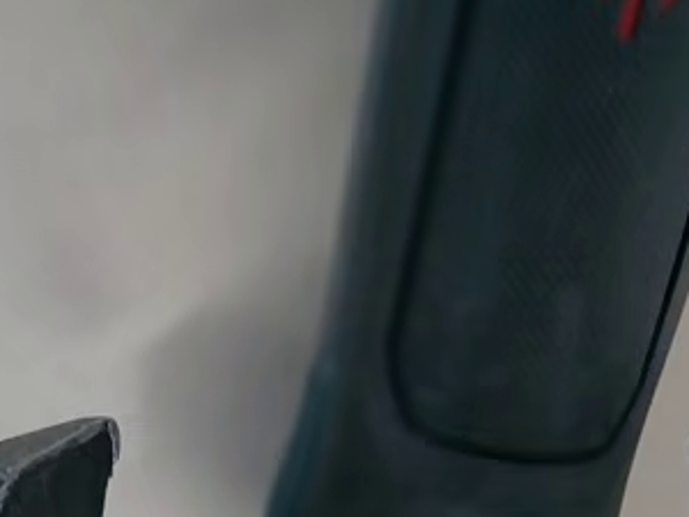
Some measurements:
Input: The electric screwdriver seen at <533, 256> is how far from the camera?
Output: Approximately 8.1cm.
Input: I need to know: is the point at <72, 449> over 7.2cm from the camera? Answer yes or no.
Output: Yes.
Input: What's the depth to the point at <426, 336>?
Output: I'd say 8.5cm.
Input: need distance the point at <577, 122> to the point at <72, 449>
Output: It comes to 5.9cm.
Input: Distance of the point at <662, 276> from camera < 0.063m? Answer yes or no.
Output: No.
